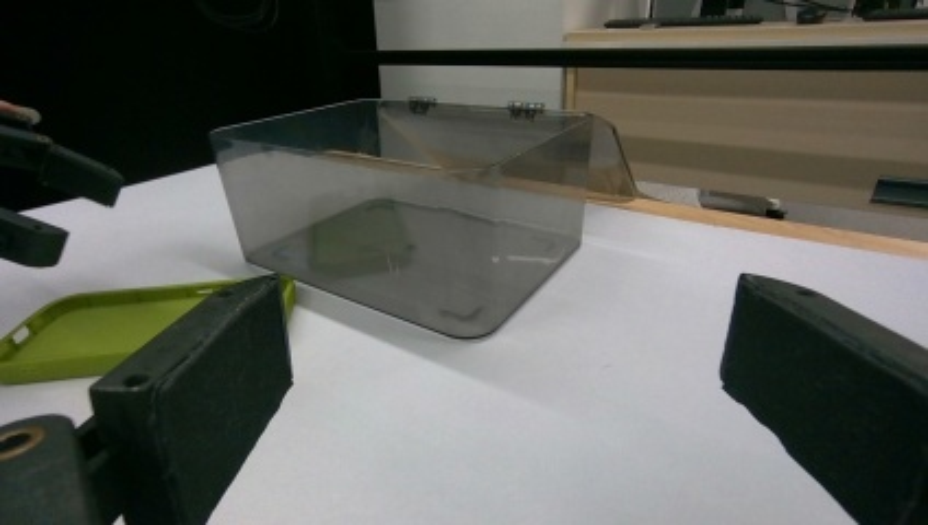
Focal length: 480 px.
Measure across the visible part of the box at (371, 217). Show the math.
Physical span ~ 24.9 cm
Endpoints: (233, 214), (581, 223)
Span in pixels = sqrt((581 - 233)**2 + (223 - 214)**2) = 348 px
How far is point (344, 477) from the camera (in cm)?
18.5
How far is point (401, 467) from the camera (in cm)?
18.9
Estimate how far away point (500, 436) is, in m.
0.20
